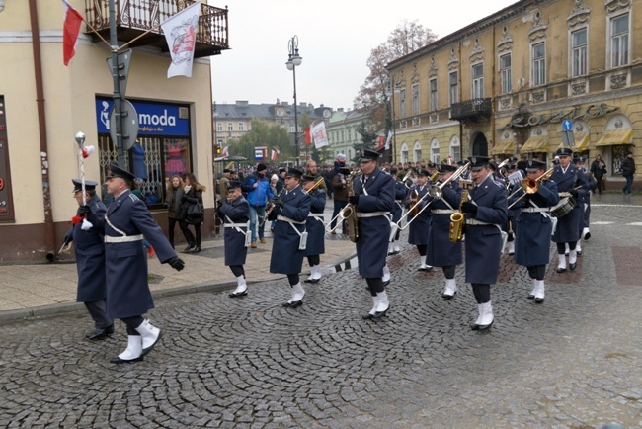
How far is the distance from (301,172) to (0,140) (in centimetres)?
710

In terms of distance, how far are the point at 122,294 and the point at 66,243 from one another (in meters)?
1.59

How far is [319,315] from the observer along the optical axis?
7379 millimetres

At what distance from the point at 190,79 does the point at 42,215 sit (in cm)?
505

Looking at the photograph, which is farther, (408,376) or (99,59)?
(99,59)

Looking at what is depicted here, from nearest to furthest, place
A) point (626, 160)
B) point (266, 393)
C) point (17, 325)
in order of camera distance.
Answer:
point (266, 393), point (17, 325), point (626, 160)

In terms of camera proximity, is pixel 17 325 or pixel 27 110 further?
pixel 27 110

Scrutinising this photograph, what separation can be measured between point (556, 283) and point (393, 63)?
3950cm

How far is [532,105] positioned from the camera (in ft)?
102

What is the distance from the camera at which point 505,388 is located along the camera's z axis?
4.69m

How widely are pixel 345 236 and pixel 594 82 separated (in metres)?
17.5

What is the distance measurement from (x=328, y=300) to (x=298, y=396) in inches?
141

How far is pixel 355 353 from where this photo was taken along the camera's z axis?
227 inches

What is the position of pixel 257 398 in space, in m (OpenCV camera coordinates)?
(-0.52, 1.51, 4.69)

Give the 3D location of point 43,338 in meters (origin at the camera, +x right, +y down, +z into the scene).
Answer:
(-3.25, 1.46, 6.73)

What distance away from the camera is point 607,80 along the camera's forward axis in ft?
85.5

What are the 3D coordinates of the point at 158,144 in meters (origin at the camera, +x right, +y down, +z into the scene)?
(-4.03, -1.73, 14.23)

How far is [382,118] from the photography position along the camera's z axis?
52.9 metres

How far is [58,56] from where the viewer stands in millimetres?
11766

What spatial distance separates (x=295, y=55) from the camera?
26141 mm

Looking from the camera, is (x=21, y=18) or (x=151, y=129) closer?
(x=21, y=18)

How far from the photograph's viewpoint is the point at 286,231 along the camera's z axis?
26.6 feet

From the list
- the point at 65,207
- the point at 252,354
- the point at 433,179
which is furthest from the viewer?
the point at 65,207
